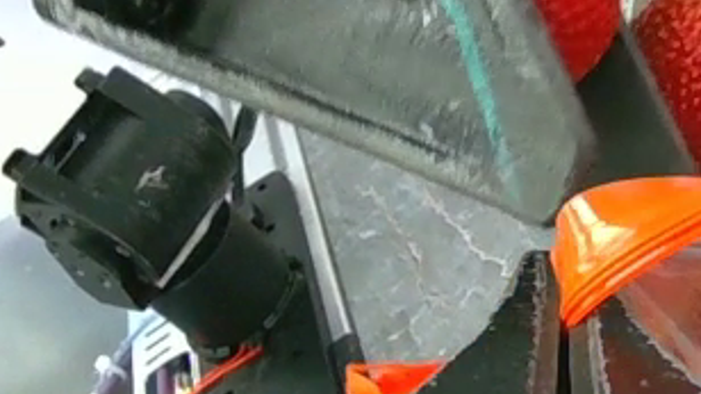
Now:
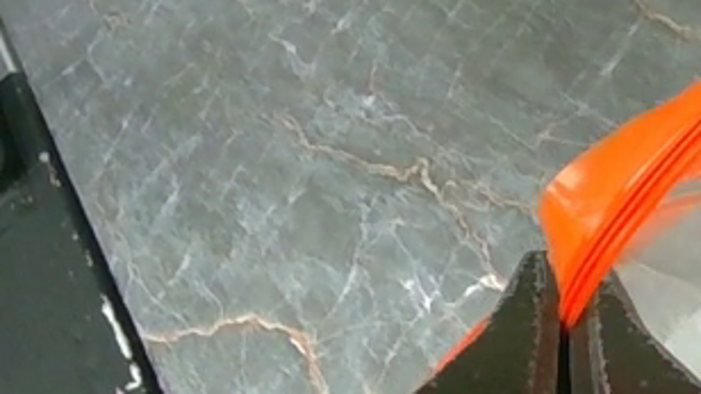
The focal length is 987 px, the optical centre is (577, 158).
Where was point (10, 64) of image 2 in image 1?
[346, 327]
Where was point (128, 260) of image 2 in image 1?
out of view
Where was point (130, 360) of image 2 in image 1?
out of view
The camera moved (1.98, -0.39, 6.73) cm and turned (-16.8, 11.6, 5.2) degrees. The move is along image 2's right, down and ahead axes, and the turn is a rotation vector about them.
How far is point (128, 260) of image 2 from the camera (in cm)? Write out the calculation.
In image 1: out of view, so can't triangulate
Depth by eye ≈ 34.3 cm
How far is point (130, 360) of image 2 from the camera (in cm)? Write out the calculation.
In image 1: out of view, so can't triangulate
Depth by eye ≈ 32.6 cm
